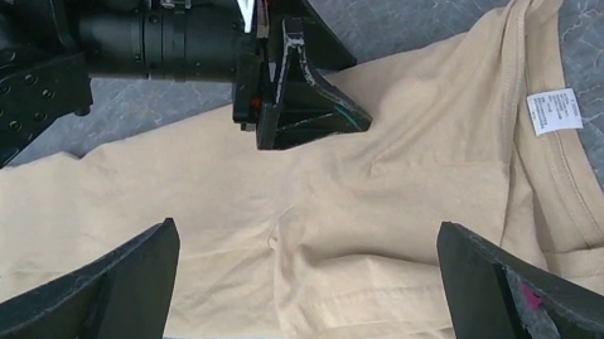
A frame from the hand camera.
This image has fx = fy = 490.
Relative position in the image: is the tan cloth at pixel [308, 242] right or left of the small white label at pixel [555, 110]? left
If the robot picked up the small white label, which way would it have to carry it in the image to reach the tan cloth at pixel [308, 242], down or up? down
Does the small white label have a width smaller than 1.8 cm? no
